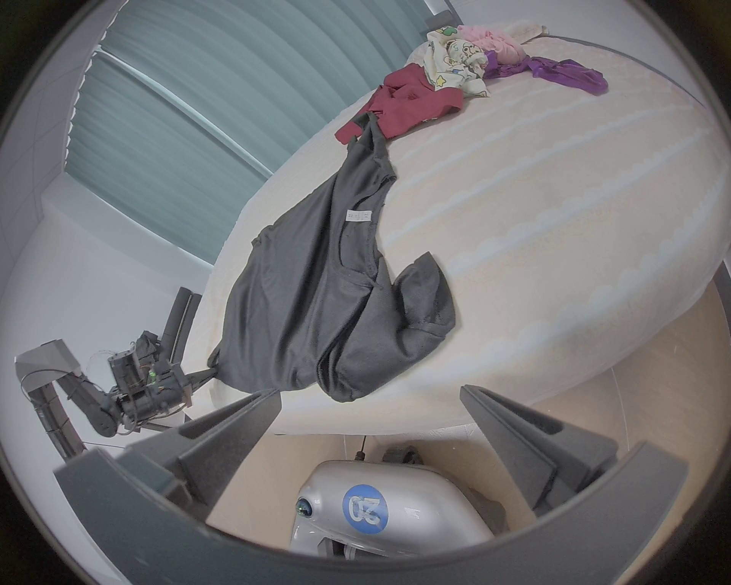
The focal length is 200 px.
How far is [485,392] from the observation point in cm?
7.6

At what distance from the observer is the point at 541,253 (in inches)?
4.55

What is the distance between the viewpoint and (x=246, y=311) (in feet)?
1.187

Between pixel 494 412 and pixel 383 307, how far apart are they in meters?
0.108

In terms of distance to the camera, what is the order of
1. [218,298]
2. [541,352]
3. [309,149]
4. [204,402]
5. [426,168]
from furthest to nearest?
[309,149], [218,298], [204,402], [426,168], [541,352]

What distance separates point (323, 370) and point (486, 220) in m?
0.198

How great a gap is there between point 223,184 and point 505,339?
219.8 cm

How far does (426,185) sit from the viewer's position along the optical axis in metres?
0.219

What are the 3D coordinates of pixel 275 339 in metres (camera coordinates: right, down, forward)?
(-0.121, 0.063, 0.251)

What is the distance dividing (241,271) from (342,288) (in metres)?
0.478

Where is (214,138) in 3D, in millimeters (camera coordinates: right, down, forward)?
(-1215, -1251, 1087)

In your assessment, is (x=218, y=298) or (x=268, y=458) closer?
(x=218, y=298)

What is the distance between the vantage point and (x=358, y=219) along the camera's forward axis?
24.5 centimetres

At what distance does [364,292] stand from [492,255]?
11.6 centimetres

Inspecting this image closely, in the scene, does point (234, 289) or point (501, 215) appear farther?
point (234, 289)

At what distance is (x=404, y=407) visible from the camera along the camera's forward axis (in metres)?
0.147

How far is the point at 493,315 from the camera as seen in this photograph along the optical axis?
0.124 metres

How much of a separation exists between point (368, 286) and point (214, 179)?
210.2 centimetres

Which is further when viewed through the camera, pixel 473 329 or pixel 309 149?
pixel 309 149

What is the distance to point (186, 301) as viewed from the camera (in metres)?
1.792

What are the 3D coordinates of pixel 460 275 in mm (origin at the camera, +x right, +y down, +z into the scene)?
(78, -15, 151)

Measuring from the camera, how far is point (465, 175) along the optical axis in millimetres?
189

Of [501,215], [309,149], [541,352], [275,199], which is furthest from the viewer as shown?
[309,149]
